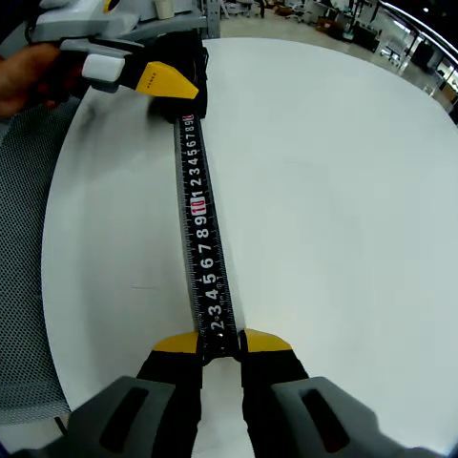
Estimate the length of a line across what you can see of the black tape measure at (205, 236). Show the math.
Real span ≈ 2.2 cm
Edge pixels: (183, 240), (218, 234)
Span in the image = √((218 − 183)² + (240 − 234)²) = 36 px
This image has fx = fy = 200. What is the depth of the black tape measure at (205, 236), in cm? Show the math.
Depth = focal length × real span / span in the image = 200 × 2.2 / 36 = 12.2 cm
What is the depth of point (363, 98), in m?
0.205
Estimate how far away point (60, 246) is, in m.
0.143
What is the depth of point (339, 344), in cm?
12.2
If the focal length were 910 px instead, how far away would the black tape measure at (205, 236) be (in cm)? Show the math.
Depth = focal length × real span / span in the image = 910 × 2.2 / 36 = 55.6 cm
